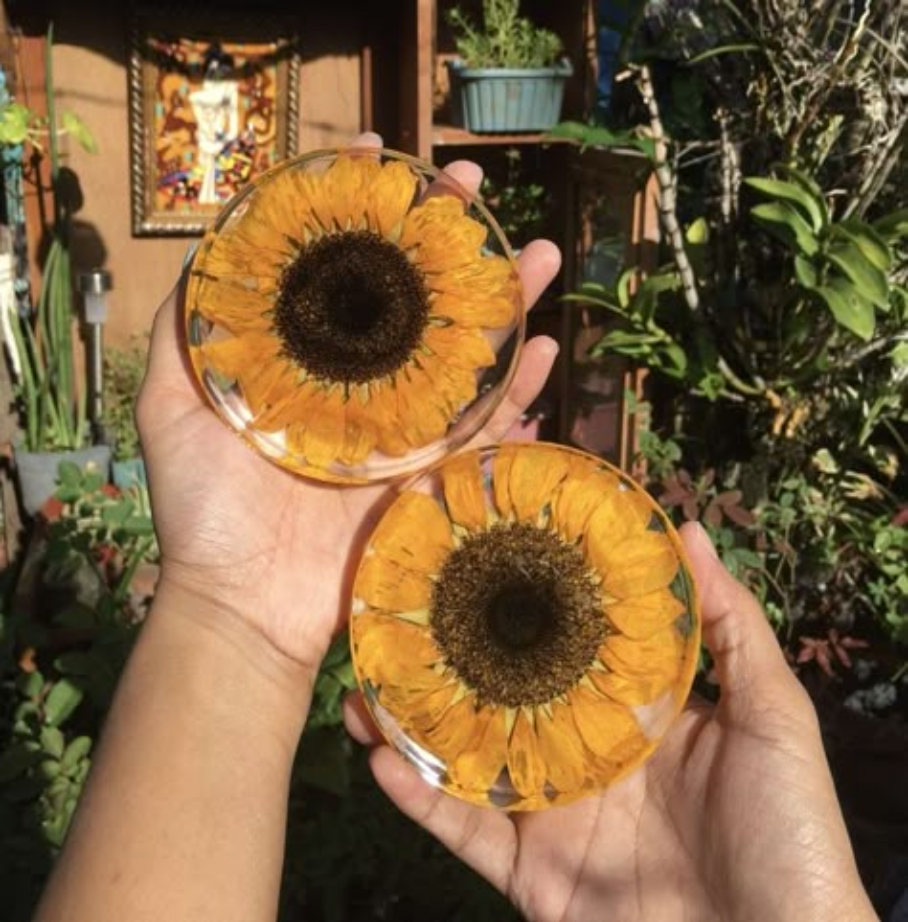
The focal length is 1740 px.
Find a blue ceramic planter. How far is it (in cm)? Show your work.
Pixel: (506, 96)
Edge pixels: (451, 98), (564, 94)
Size in the image = sqrt((564 - 451)**2 + (98 - 94)**2) = 113 px
Actual size ~ 17.9 cm
Distance = focal length * actual size / size in the image = 1740 * 17.9 / 113 = 275.6 cm
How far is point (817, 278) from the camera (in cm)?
222.4
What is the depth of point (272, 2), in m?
2.888
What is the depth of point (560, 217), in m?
3.033
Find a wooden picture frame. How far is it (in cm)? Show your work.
Pixel: (205, 112)
Edge pixels: (163, 234), (240, 14)
Size in the image = sqrt((240 - 163)**2 + (234 - 14)**2) = 233 px
Actual size ~ 39.3 cm
Distance = focal length * actual size / size in the image = 1740 * 39.3 / 233 = 293.5 cm
